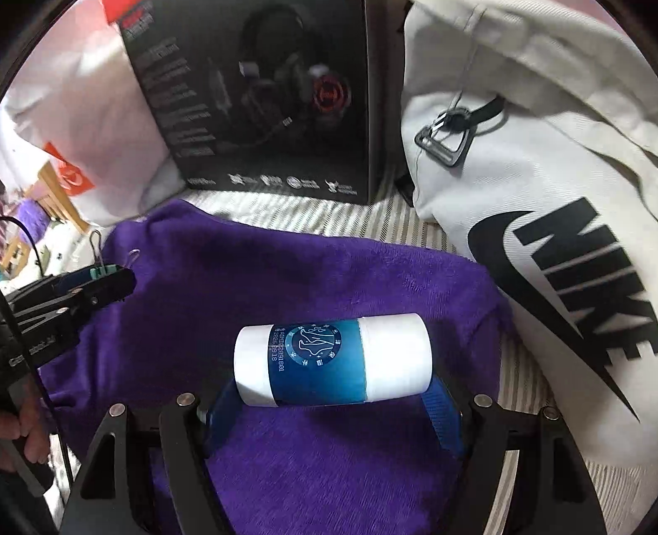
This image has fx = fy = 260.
Prompt: how far between the point at column 223, row 423 and the point at column 404, row 292
(A) 16 inches (B) 8 inches (C) 4 inches (D) 2 inches
Response: C

Prompt: Can you see whether the point at column 236, row 403 or the point at column 404, row 292 is farther from the camera?
(A) the point at column 404, row 292 (B) the point at column 236, row 403
Response: A

Prompt: Tell me the distance from the viewpoint to the point at column 215, row 244.
(A) 4 inches (B) 7 inches
Response: B

Prompt: Camera-wise, the point at column 345, row 298 or the point at column 223, row 423, which is closer?
(A) the point at column 345, row 298 (B) the point at column 223, row 423
Response: B

